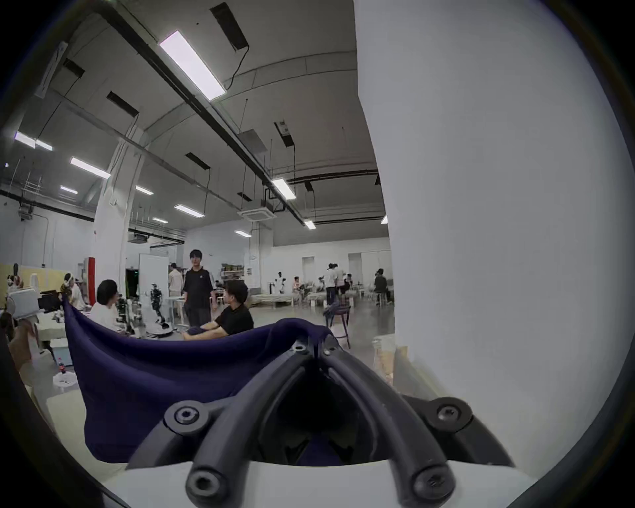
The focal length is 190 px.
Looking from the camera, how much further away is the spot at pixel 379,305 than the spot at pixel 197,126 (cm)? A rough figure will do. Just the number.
296
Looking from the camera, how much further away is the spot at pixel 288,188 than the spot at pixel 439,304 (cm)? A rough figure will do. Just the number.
382
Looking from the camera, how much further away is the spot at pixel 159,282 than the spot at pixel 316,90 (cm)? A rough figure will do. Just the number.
85
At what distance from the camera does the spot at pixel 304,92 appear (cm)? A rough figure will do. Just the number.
335
